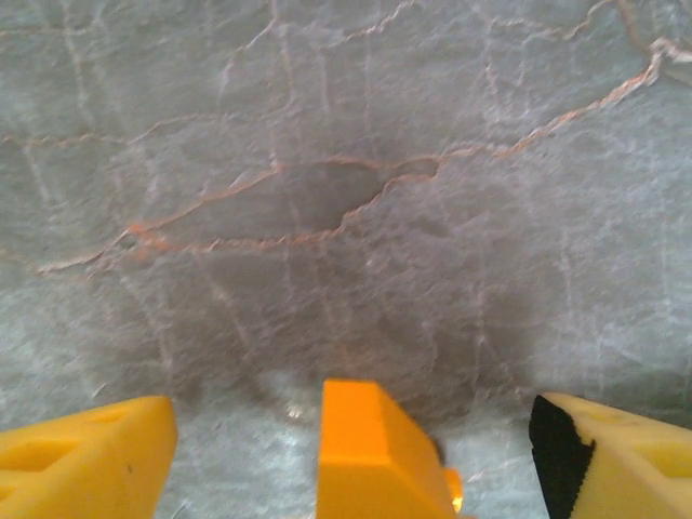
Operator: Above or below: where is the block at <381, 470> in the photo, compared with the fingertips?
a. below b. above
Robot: a.
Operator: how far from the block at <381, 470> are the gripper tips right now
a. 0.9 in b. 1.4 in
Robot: a.
